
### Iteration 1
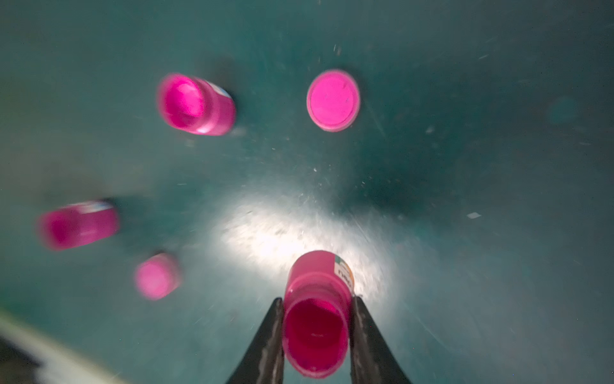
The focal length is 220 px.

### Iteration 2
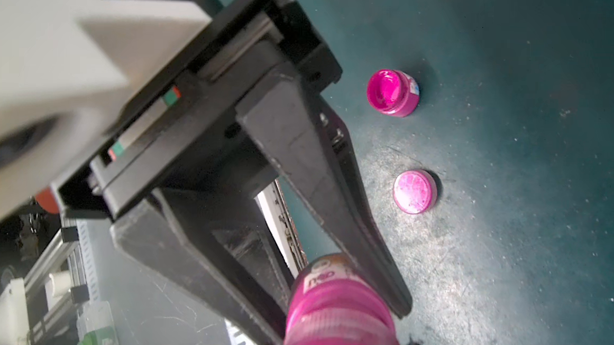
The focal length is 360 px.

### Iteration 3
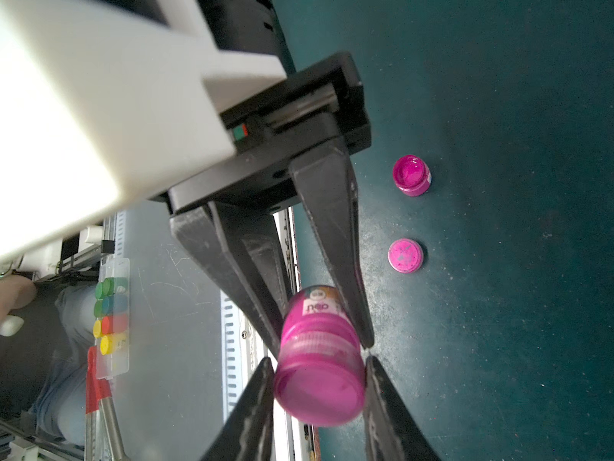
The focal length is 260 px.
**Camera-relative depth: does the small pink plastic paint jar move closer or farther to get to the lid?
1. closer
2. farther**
2. farther

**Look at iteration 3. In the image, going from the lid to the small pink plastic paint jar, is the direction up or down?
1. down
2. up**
1. down

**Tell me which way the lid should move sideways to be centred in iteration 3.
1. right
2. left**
2. left

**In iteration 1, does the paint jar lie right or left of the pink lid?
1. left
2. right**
1. left

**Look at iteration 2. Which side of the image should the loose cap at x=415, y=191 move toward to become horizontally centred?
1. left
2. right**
1. left

